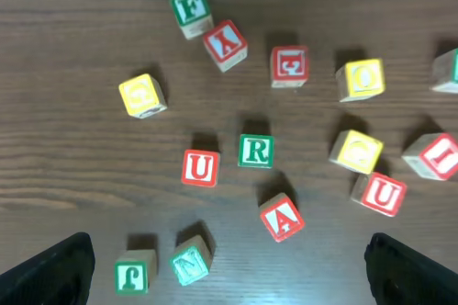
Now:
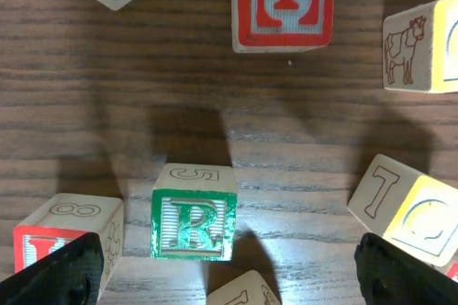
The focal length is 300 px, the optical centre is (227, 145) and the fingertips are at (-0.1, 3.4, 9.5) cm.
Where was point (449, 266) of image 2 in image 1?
[372, 175]
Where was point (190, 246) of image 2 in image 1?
[255, 161]
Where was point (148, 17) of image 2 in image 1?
[236, 74]
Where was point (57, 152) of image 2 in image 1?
[193, 130]
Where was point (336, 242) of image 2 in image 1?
[324, 178]
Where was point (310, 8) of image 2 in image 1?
[299, 66]
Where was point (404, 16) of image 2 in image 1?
[340, 70]
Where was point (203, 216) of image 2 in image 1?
[260, 147]
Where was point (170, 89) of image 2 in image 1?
[245, 103]
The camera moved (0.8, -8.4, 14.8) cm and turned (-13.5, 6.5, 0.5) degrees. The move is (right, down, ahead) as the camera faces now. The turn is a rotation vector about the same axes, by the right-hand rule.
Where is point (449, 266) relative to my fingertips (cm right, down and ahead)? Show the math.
Same point in image 1: (372, 175)
Lens distortion: small
With the camera's turn undone = (372, 175) rotated by (13.5, -6.5, -0.5) degrees = (332, 103)
Parallax in y = 103 - 266 = -163 px
Pixels from centre = 103 - 145 = -42 px
Depth = (focal length · move down - pixels from centre · move ahead) / parallax = (300 · (-8.4) - (-42) · 14.8) / (-163) = (-2520 - (-621.6)) / (-163) = -1898.4 / (-163) = 11.6 cm
Right of the camera ≈ 8.7 cm
Down from the camera ≈ 4.8 cm
From the fingertips = (right, down, depth) - fingertips = (8.7, 4.8, 11.6) - (-0.1, 3.4, 9.5) = (8.8, 1.4, 2.1) cm
Between the fingers? no
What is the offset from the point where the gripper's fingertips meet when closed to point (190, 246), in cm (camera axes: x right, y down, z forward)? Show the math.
Same point in image 1: (255, 161)
Lens distortion: small
With the camera's turn undone = (255, 161) rotated by (13.5, -6.5, -0.5) degrees = (221, 90)
Parallax in y = 90 - 246 = -156 px
Pixels from centre = 90 - 145 = -55 px
Depth = (focal length · move down - pixels from centre · move ahead) / parallax = (300 · (-8.4) - (-55) · 14.8) / (-156) = (-2520 - (-814)) / (-156) = -1706 / (-156) = 10.9 cm
Right of the camera = (x - centre x) · depth / focal length = (190 - 227) · 10.9 / 300 = -1.3 cm
Down from the camera = (y - centre y) · depth / focal length = (246 - 145) · 10.9 / 300 = 3.7 cm
From the fingertips = (right, down, depth) - fingertips = (-1.3, 3.7, 10.9) - (-0.1, 3.4, 9.5) = (-1.2, 0.3, 1.4) cm
Between the fingers? maybe
